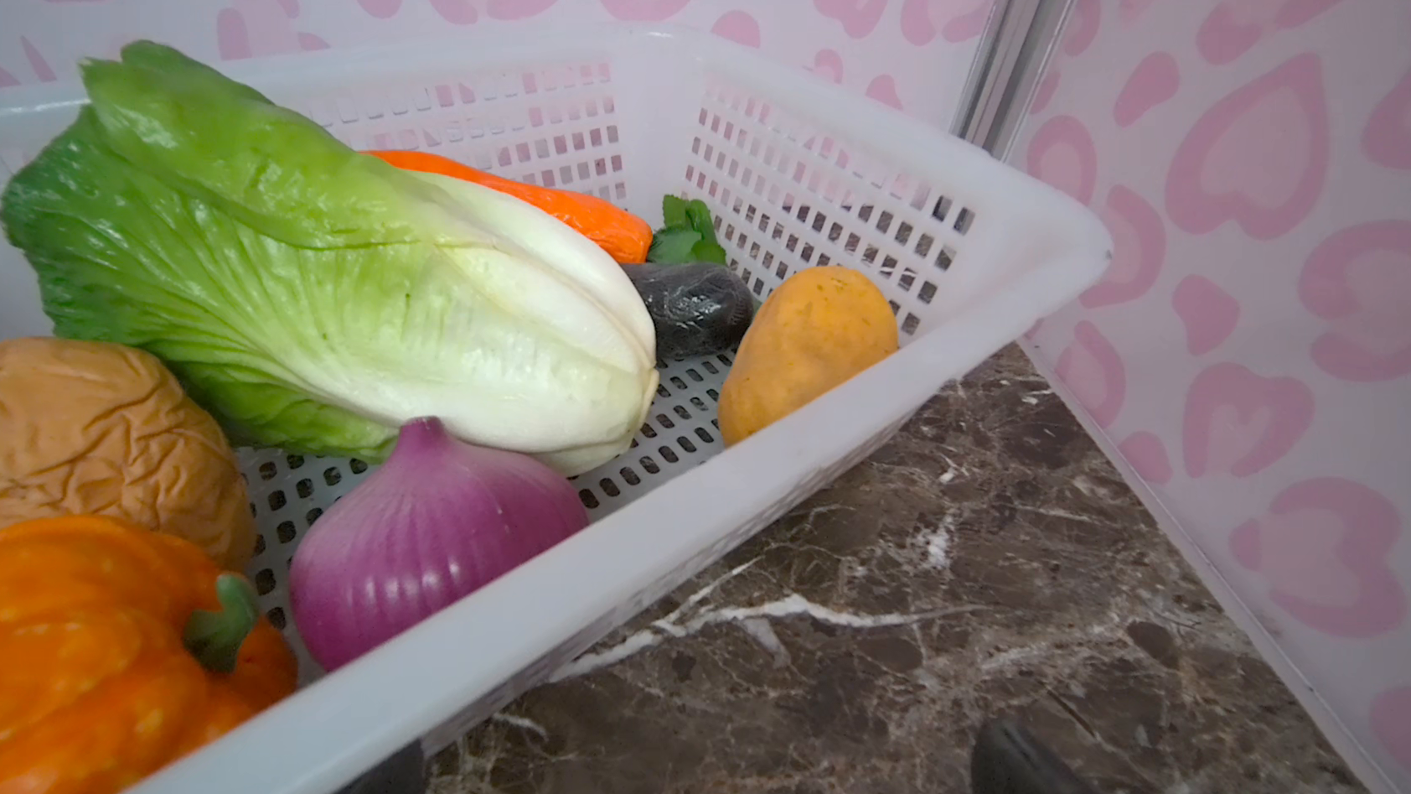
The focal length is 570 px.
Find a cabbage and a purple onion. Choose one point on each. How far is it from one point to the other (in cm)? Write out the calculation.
Cabbage: pixel (344, 296), depth ≈ 16.4 cm
Purple onion: pixel (462, 509), depth ≈ 14.6 cm
Offset across the image ≈ 6.9 cm
Depth offset = 16.4 − 14.6 = 1.8 cm
Straight-line distance = √(offset across the image² + depth offset²) = √(6.9² + 1.8²) = 7.1 cm
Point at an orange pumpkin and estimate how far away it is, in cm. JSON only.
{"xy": [88, 649], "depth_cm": 10.3}
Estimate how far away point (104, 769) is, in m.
0.095
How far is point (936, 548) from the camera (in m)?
0.225
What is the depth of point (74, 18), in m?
0.318
